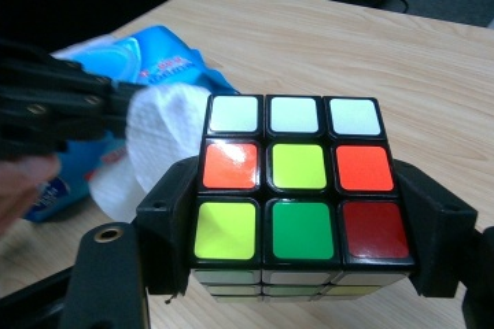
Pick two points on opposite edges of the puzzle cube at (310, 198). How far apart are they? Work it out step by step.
Actual size ~ 4.9 cm
Opposite edges: (196, 198), (400, 198)
Size in the image = 400 - 196 = 204 px
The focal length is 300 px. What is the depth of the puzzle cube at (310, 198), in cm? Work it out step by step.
Distance from the camera = focal length * actual size / size in the image = 300 * 4.9 / 204 = 7.2 cm
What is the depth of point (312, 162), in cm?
7.6
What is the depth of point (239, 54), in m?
0.366
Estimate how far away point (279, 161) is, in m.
0.076
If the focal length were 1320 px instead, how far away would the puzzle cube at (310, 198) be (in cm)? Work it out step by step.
Distance from the camera = focal length * actual size / size in the image = 1320 * 4.9 / 204 = 31.7 cm
